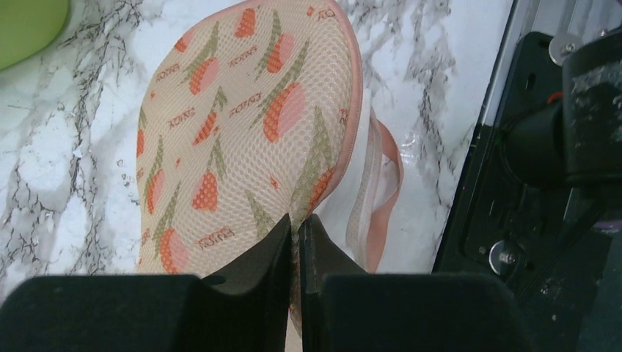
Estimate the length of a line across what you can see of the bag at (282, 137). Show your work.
Real span ≈ 19.6 cm
Endpoints: (137, 139), (391, 137)
Span in the image = sqrt((391 - 137)^2 + (139 - 137)^2) = 254 px
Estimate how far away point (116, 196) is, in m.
0.26
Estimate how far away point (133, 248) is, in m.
0.26
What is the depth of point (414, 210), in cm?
26.1
